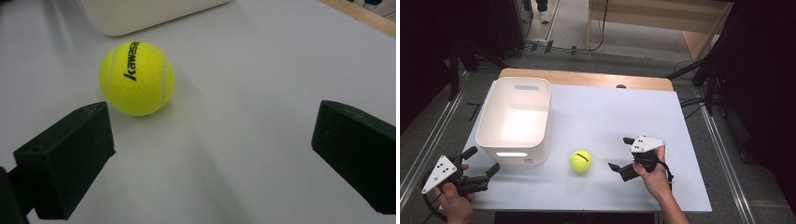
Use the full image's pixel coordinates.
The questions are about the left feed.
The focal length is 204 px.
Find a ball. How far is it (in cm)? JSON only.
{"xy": [137, 78], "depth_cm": 15.8}
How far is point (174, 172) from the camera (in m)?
0.171
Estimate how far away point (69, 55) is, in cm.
25.7
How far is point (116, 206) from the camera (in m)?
0.154
